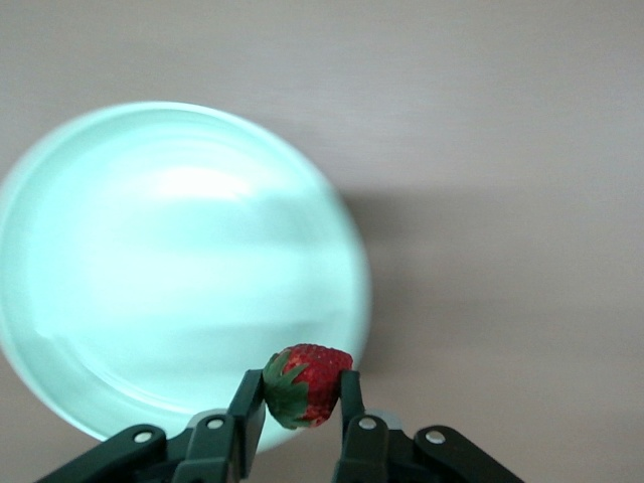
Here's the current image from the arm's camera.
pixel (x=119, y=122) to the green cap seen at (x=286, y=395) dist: 0.157 meters.
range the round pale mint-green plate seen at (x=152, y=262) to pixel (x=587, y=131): 0.256 meters.
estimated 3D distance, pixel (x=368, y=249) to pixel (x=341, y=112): 0.078 meters.
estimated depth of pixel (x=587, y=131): 0.215 meters.
